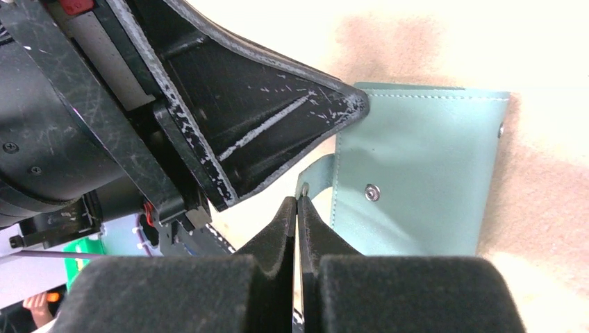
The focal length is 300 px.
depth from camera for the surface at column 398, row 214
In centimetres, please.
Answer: 14.9
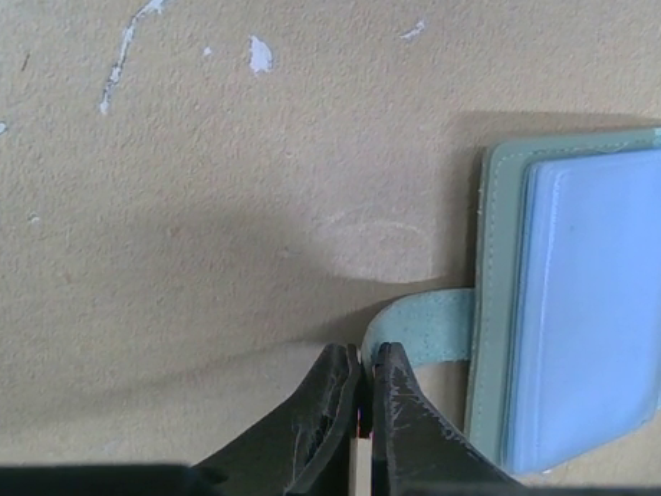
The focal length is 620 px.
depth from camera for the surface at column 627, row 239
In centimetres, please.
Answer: 16.6
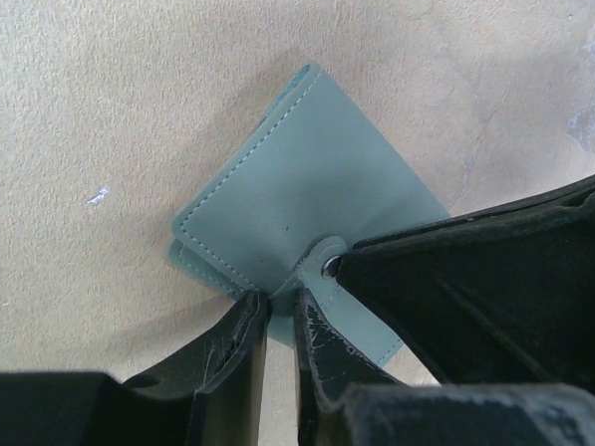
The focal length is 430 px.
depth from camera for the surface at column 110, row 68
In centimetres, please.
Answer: 12.2
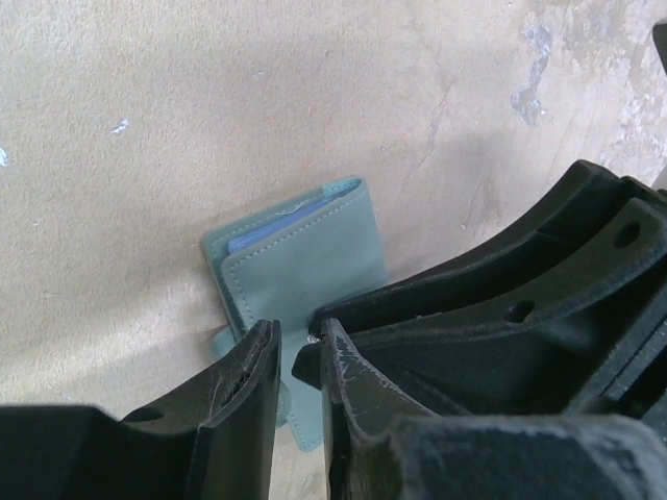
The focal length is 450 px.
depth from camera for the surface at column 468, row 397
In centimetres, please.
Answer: 14.5
